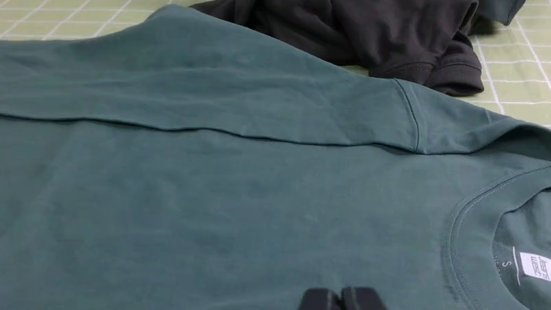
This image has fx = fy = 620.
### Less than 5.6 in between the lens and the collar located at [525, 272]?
no

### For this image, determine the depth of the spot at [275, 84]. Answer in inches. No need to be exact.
approximately 19 in

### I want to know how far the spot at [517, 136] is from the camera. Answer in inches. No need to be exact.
approximately 16 in

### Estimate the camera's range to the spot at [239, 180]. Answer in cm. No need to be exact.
approximately 40 cm

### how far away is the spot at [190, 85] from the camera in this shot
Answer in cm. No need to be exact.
approximately 50 cm

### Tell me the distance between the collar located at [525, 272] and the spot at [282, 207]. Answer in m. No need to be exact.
approximately 0.14 m

